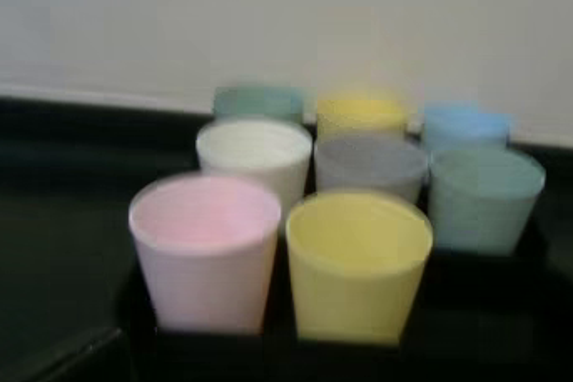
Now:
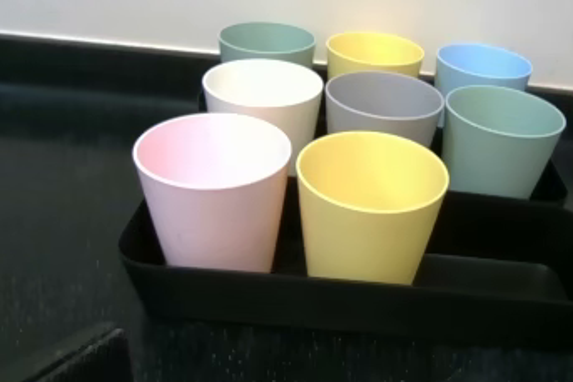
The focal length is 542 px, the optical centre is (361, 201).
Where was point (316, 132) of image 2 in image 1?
[306, 189]
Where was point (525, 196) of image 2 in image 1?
[508, 252]
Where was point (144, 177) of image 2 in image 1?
[139, 241]
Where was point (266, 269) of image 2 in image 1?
[256, 330]
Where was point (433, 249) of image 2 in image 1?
[420, 306]
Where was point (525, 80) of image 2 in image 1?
[506, 139]
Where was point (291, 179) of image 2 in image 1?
[281, 241]
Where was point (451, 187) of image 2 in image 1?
[436, 245]
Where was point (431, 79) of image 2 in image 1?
[417, 136]
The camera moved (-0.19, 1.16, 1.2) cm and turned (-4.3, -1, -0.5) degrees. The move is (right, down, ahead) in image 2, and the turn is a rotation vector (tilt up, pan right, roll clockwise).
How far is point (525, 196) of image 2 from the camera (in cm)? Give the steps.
Match in image 1: (508, 252)
Lens distortion: small
Without the rotation = (508, 252) rotated by (4.3, 1, 0.5) degrees = (517, 213)
Disparity in y = 213 - 196 = 17 px
Pixels from centre = 213 - 201 = 12 px
Depth = (focal length * move down - pixels from centre * move ahead) / disparity = (542 * 1.16 - 12 * 1.2) / 17 = (628.72 - 14.4) / 17 = 614.32 / 17 = 36.1 cm
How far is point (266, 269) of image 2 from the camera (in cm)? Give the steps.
Match in image 1: (256, 330)
Lens distortion: small
Without the rotation = (256, 330) rotated by (4.3, 1, 0.5) degrees = (266, 286)
Disparity in y = 286 - 269 = 17 px
Pixels from centre = 286 - 201 = 85 px
Depth = (focal length * move down - pixels from centre * move ahead) / disparity = (542 * 1.16 - 85 * 1.2) / 17 = (628.72 - 102) / 17 = 526.72 / 17 = 31.0 cm
